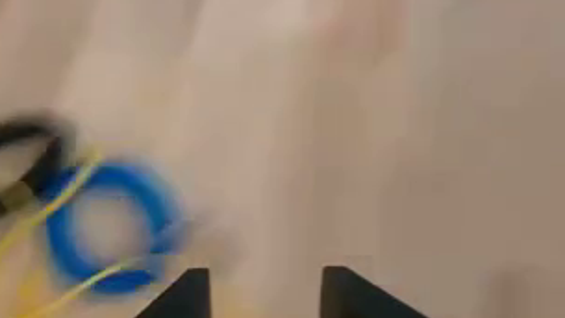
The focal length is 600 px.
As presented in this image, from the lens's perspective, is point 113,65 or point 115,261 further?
point 113,65

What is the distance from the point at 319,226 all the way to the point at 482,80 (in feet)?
0.324

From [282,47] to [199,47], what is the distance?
3.7 cm

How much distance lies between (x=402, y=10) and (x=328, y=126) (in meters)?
0.072

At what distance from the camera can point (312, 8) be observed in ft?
0.939

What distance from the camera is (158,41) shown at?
0.900 ft

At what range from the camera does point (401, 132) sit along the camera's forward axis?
257 millimetres

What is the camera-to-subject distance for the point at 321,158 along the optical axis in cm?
24.9

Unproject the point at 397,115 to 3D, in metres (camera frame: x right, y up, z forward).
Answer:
(0.047, 0.018, 0.260)

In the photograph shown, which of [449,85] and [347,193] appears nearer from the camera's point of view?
[347,193]

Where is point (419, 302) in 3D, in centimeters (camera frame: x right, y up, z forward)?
(4.9, -5.3, 22.3)

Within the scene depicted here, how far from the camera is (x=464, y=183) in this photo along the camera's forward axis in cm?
24.7

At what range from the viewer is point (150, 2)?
28.5 cm

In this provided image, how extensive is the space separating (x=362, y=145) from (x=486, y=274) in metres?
0.069

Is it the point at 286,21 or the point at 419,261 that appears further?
the point at 286,21

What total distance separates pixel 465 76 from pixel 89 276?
0.178m

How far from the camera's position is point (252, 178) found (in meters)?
0.244

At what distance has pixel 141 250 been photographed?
0.227 meters

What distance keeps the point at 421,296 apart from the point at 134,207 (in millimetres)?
114

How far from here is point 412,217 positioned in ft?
0.784

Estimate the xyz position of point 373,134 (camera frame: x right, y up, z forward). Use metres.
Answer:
(0.037, 0.010, 0.256)
